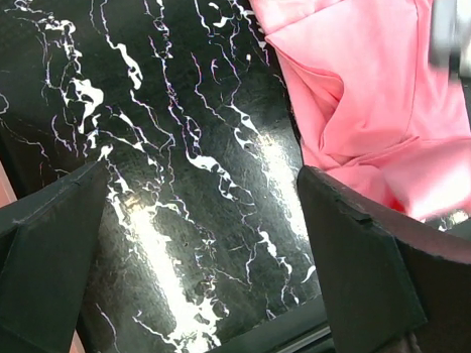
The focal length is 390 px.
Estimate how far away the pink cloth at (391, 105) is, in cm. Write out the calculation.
True size ≈ 18.4 cm
Edge pixels: (301, 138), (457, 83)
Size in the image = √((457 - 301)² + (138 - 83)²) = 165 px
Distance = focal length · true size / size in the image = 390 · 18.4 / 165 = 43.5 cm
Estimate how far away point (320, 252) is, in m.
0.124
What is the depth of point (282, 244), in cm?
40.9
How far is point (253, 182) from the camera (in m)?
0.413
